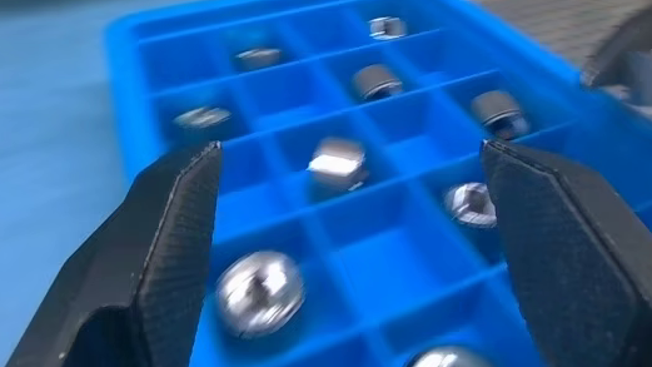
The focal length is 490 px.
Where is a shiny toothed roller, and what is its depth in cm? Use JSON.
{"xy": [262, 289], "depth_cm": 19.1}
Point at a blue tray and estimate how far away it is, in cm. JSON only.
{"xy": [403, 283], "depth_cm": 21.1}
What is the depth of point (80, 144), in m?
0.307
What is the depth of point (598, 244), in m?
0.066
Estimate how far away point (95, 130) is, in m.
0.317
